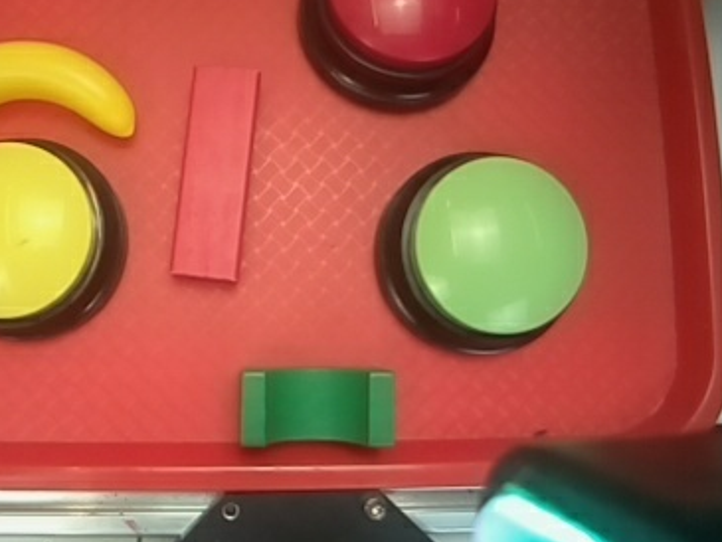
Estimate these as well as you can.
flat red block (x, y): (216, 175)
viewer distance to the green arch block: 26 centimeters.
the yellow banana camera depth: 26 centimeters.
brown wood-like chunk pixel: Not in frame.
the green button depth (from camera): 27 centimeters.
